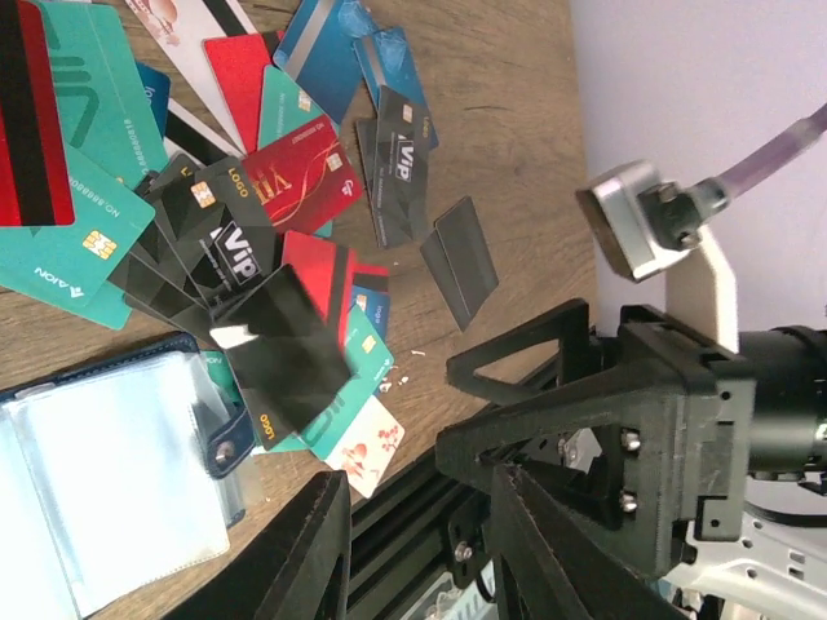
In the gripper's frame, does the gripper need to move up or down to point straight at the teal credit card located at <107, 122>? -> Up
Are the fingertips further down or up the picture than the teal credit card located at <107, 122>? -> Down
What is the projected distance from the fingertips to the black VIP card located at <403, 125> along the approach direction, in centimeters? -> Around 30.8 cm
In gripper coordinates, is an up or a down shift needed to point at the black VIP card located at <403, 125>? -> Up
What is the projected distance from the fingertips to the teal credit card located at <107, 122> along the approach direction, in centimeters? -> Around 15.8 cm
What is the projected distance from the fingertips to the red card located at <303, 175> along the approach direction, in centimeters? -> Around 22.7 cm
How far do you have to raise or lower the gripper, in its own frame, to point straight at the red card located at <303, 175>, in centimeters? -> 2.2 cm up
